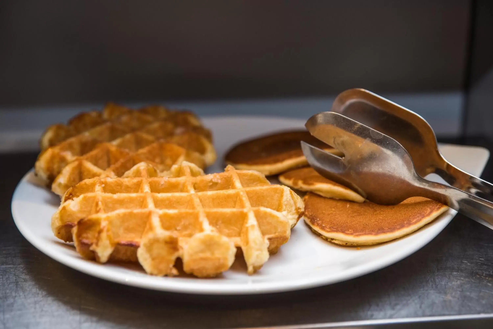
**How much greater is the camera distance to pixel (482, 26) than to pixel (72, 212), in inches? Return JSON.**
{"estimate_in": 7.2}

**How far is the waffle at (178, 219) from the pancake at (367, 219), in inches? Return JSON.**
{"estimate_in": 4.2}

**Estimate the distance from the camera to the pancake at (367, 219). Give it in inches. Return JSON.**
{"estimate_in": 16.3}

